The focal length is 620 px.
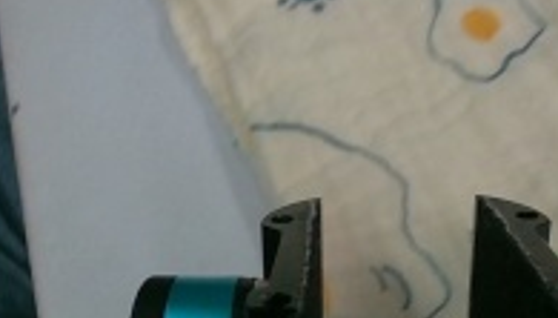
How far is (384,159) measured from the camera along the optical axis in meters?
0.141

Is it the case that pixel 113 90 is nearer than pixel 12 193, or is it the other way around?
pixel 113 90

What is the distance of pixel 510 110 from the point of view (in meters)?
0.138

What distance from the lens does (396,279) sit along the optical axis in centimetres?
12.4

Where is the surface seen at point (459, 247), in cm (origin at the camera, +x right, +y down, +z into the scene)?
(3.7, 1.8, 12.3)

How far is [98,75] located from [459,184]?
11.0cm

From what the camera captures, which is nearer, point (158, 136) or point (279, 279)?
point (279, 279)

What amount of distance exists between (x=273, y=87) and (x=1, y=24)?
0.350 feet

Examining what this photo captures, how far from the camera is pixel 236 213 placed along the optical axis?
145 mm

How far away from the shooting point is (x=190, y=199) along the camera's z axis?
0.152 metres

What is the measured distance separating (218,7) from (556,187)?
0.109m

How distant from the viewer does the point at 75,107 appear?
18.3cm

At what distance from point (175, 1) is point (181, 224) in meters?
0.078

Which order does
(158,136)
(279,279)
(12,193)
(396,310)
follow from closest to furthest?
(279,279), (396,310), (158,136), (12,193)

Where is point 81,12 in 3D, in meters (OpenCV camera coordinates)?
(-0.061, -0.045, 0.206)

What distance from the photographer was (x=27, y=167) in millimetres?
176

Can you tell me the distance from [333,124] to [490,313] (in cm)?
7.3

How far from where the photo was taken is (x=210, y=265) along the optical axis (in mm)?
140

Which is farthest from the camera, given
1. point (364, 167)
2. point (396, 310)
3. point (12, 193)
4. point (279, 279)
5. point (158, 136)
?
point (12, 193)

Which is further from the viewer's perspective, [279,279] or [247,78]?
[247,78]

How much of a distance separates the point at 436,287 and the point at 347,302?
18 mm

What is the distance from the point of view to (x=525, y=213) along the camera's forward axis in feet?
0.294

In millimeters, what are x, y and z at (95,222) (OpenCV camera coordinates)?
(-45, 16, 157)
